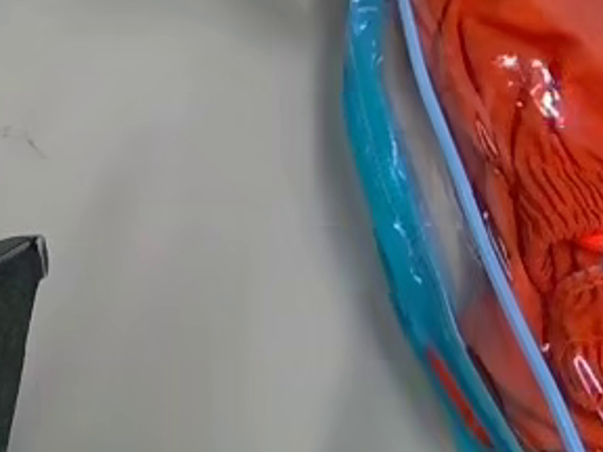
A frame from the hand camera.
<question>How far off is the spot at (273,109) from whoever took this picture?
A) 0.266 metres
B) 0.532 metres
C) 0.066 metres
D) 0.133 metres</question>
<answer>A) 0.266 metres</answer>
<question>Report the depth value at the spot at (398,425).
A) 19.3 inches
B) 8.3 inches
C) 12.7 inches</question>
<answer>B) 8.3 inches</answer>
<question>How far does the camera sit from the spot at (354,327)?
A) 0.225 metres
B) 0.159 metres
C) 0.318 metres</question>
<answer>A) 0.225 metres</answer>
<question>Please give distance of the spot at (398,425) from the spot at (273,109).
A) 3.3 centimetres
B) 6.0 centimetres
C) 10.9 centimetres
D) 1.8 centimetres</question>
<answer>C) 10.9 centimetres</answer>
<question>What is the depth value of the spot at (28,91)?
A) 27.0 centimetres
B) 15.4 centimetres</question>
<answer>A) 27.0 centimetres</answer>
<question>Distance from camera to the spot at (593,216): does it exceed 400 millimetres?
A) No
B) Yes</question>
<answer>A) No</answer>
